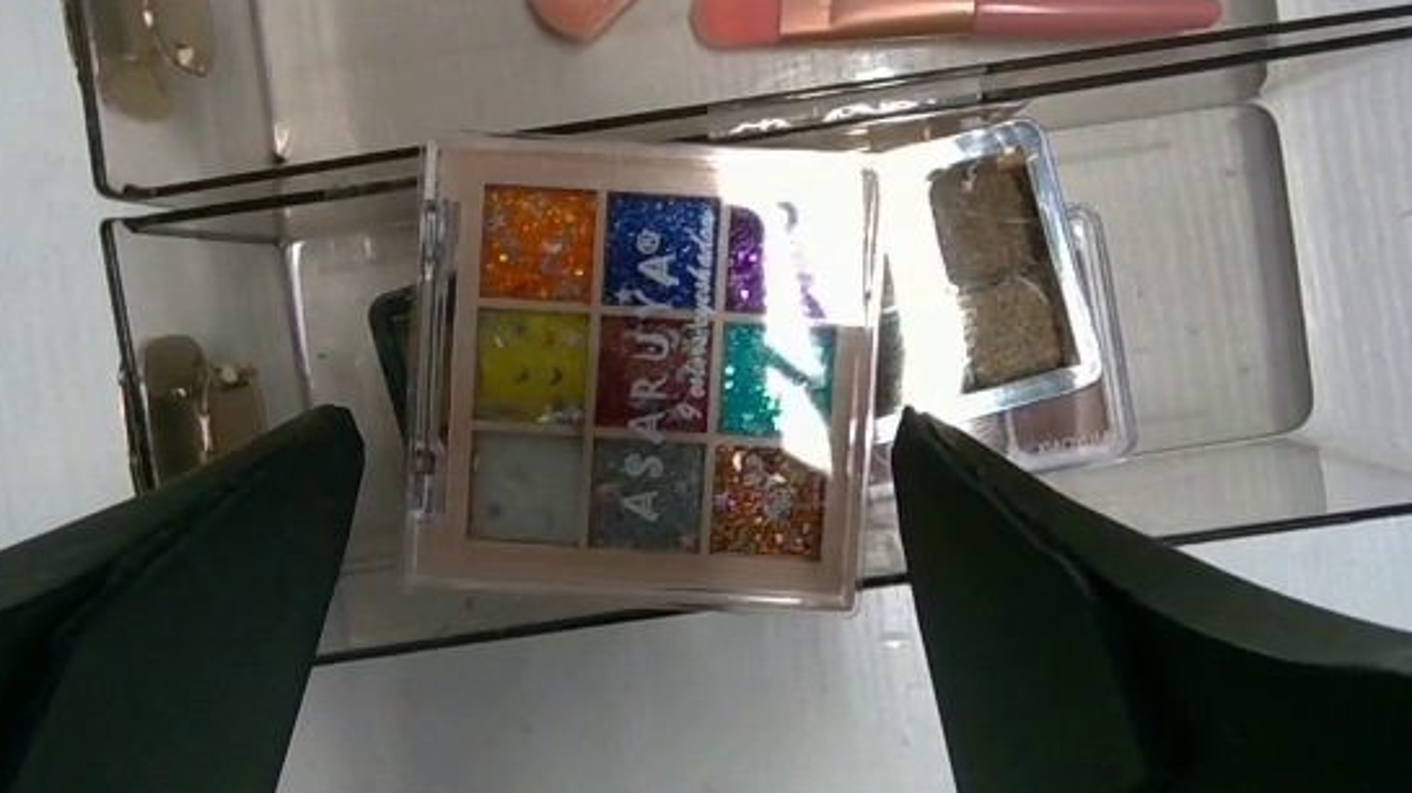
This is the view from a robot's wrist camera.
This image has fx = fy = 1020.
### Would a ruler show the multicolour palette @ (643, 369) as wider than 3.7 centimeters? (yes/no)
yes

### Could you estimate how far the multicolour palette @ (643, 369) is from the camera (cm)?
15.9 centimeters

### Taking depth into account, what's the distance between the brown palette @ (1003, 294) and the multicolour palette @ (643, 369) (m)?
0.074 meters

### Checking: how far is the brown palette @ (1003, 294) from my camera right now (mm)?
189 millimeters

